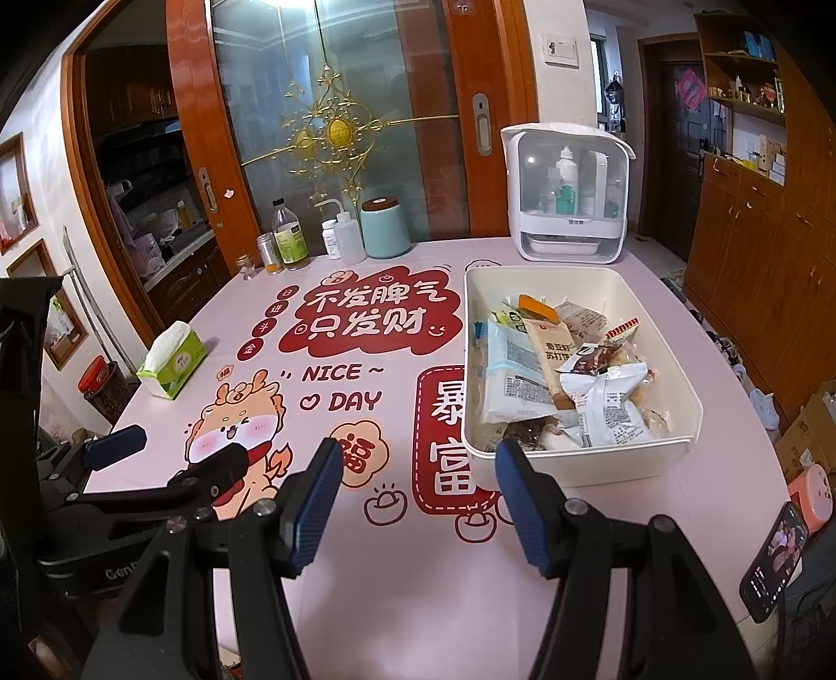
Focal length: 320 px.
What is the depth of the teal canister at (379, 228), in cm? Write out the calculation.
True span ~ 10.3 cm
Edge pixels: (362, 232), (405, 223)
Span in the image = sqrt((405 - 362)**2 + (232 - 223)**2) = 44 px
Depth = focal length * true span / span in the image = 320 * 10.3 / 44 = 74.9 cm
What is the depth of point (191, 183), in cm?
166.9
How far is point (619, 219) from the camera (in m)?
0.53
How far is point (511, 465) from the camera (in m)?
0.10
